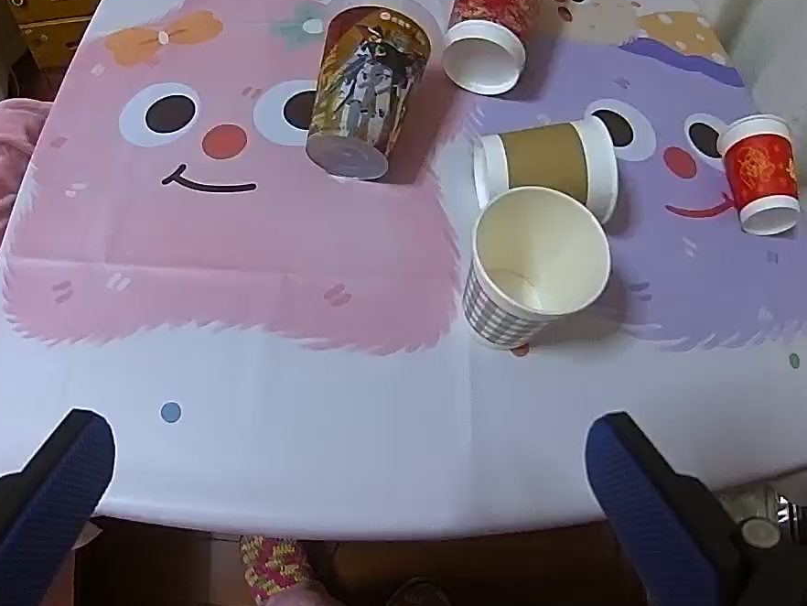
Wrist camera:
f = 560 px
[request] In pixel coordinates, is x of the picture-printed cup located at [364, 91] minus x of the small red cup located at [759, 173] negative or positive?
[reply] negative
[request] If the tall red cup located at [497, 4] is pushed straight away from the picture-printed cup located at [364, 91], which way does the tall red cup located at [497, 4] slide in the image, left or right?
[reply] right
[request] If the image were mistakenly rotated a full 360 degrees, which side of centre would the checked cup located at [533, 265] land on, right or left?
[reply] right
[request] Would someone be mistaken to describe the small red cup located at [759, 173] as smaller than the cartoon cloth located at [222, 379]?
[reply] no
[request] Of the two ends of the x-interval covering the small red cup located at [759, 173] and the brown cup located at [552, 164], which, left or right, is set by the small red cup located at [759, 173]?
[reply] right
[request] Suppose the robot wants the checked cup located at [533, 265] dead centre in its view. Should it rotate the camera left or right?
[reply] right
